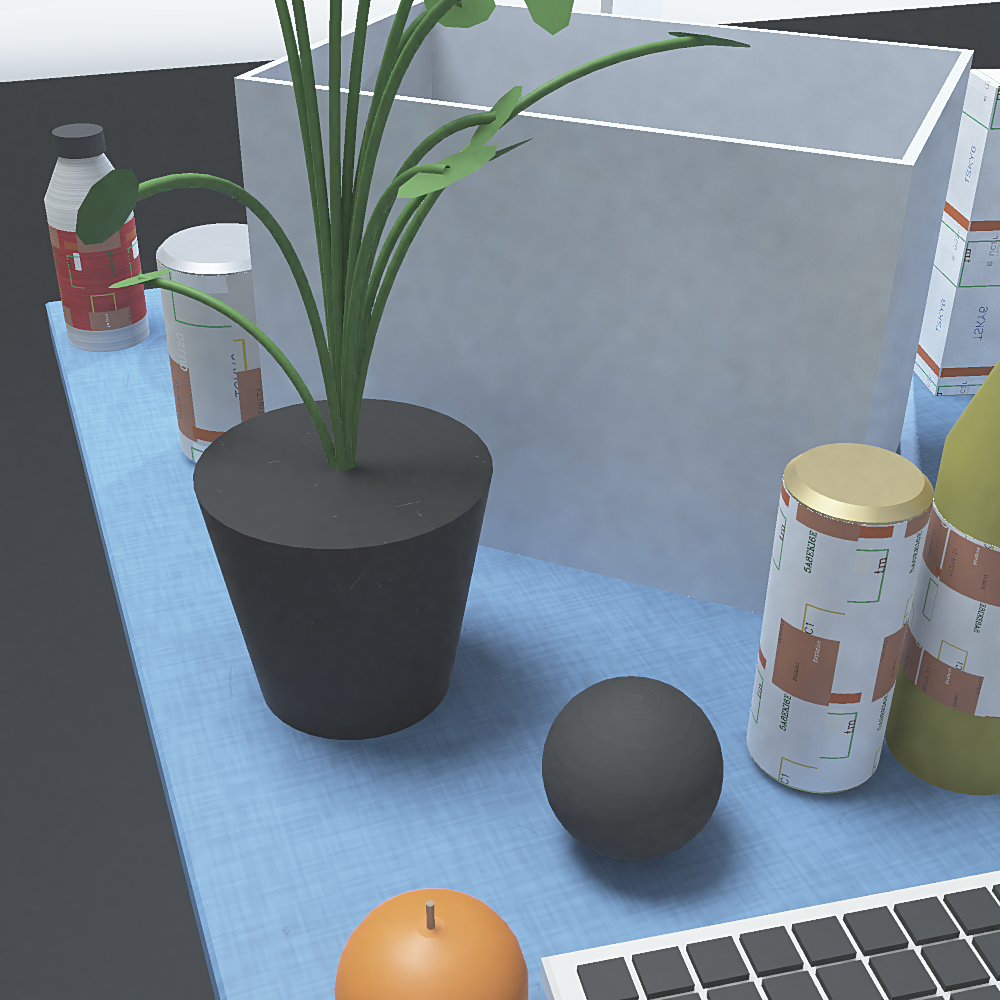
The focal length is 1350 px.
The can at 836,614 and the bottle at 92,265: which one is nearer to the camera?
The can.
the ball at 632,768 further from lens than the point at 596,401
(Y/N)
N.
Say how far the can at 836,614 is from the point at 596,401.
17 centimetres.
When you look at this picture and think about how far things are from the camera, which would you say is nearer, the point at 790,719 or the point at 458,920?
The point at 458,920.
What distance is the point at 984,427 from the camera at?
47 centimetres.
At what distance from the camera does the point at 653,452 appear?
62 centimetres.
The point at 523,228 nearer to the lens than the point at 186,955? (Y/N)
Y.
